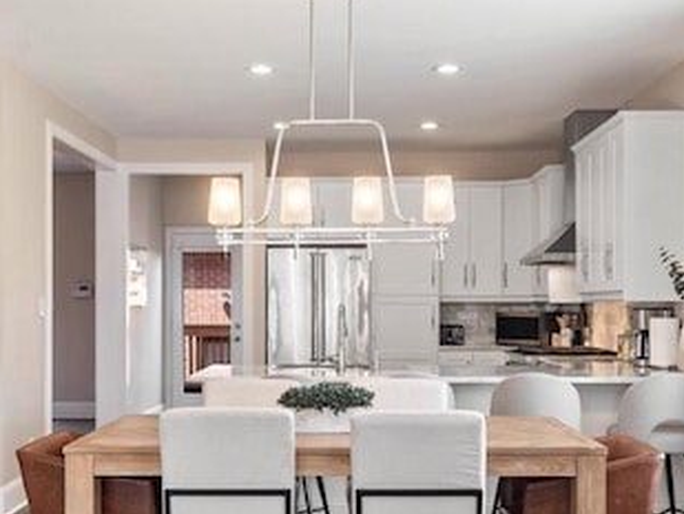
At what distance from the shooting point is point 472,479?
9.76 feet

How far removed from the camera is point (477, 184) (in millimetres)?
8273

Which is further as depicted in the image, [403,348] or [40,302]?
[403,348]

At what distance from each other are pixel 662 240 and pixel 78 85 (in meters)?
3.75

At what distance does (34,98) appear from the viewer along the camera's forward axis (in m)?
5.95

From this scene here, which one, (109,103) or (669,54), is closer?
(669,54)

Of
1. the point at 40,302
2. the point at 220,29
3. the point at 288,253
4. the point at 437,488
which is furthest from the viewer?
the point at 288,253

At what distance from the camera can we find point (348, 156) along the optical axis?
869 centimetres

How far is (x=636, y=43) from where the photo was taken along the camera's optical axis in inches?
201

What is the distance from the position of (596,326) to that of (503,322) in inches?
47.3

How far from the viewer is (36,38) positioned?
4949 mm

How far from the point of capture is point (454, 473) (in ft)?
9.74

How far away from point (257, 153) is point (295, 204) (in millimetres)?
4004

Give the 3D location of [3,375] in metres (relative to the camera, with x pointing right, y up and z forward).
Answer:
(-1.95, -0.68, 5.29)

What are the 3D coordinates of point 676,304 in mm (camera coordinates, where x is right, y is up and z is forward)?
(2041, -294, 5672)

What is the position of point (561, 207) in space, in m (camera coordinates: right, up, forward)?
(1.71, 0.38, 7.25)

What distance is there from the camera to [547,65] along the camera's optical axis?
5585 millimetres

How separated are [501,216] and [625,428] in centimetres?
394

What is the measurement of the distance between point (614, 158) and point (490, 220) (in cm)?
265

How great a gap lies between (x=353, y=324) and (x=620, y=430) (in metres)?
3.69

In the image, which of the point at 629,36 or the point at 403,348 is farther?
the point at 403,348

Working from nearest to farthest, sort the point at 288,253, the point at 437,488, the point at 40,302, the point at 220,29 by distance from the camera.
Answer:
1. the point at 437,488
2. the point at 220,29
3. the point at 40,302
4. the point at 288,253

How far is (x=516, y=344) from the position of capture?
8160mm
